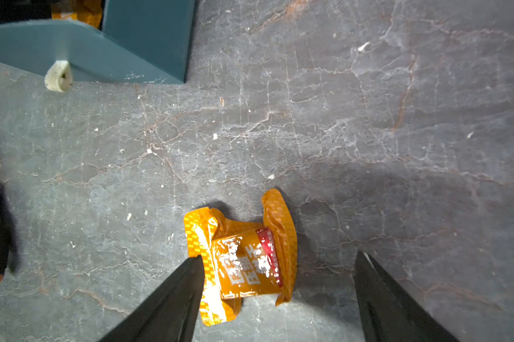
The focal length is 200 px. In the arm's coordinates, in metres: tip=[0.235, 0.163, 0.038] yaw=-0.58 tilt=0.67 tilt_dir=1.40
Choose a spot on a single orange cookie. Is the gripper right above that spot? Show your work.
Single orange cookie: at (245, 255)
Where the gripper would land: (284, 263)
Offset right in the picture ≈ -0.021 m
Offset up in the picture ≈ 0.003 m
Picture right, in the arm's axes = (cos(yaw), sin(yaw)) = (cos(-0.58), sin(-0.58)) = (0.836, -0.548)
Picture up, in the arm's axes = (-sin(yaw), cos(yaw)) = (0.548, 0.836)
Move = offset right × picture right + offset up × picture up = -0.021 × (0.836, -0.548) + 0.003 × (0.548, 0.836) = (-0.016, 0.014) m
Target = tip + move = (0.235, 0.163) + (-0.016, 0.014) = (0.219, 0.177) m
Distance to move = √((-0.016)² + 0.014²) = 0.021 m
Lined up (within 0.02 m)? 0.021 ≥ 0.02, so no
